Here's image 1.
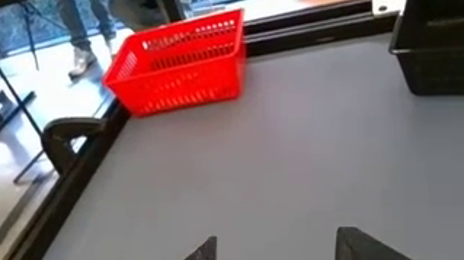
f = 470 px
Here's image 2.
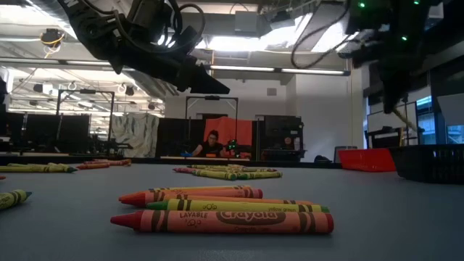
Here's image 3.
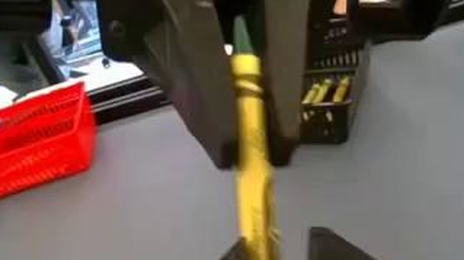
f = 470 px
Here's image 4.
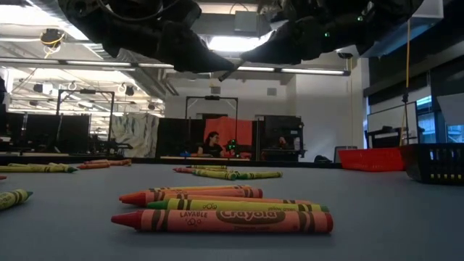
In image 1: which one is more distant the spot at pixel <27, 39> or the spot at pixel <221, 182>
the spot at pixel <27, 39>
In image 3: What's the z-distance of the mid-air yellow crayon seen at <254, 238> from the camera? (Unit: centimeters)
roughly 10.1 centimetres
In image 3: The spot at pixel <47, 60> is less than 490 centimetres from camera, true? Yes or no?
yes
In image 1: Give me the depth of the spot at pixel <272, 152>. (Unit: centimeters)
roughly 40.9 centimetres
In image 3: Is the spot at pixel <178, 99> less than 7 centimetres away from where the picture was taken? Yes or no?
no
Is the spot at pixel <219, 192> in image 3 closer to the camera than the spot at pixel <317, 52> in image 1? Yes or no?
yes
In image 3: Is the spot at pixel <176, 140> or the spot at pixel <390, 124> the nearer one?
the spot at pixel <390, 124>
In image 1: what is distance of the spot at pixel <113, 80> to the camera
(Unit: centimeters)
roughly 52.0 centimetres
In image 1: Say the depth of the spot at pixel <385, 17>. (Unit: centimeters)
roughly 52.6 centimetres
